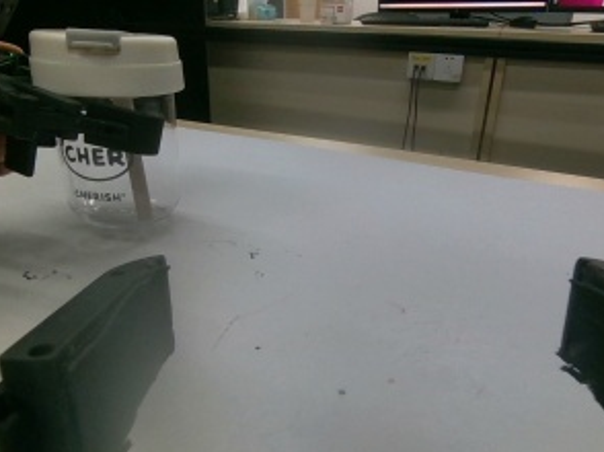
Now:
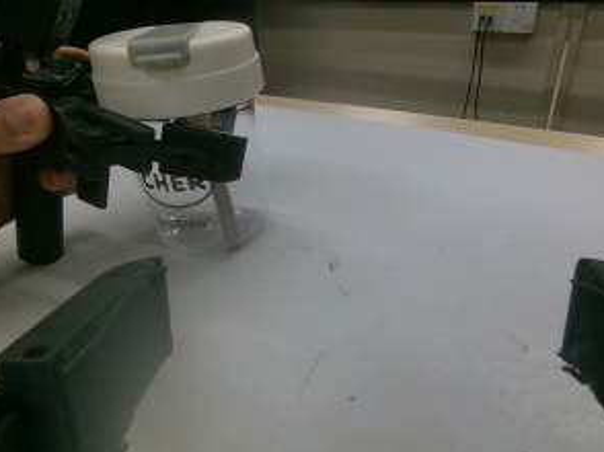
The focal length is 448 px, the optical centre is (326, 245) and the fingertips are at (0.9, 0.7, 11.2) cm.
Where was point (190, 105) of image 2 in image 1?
[116, 89]
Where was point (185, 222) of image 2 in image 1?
[102, 195]
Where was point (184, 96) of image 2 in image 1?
[112, 80]
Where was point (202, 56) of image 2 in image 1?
[131, 50]
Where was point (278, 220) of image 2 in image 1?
[191, 213]
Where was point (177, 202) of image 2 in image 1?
[96, 175]
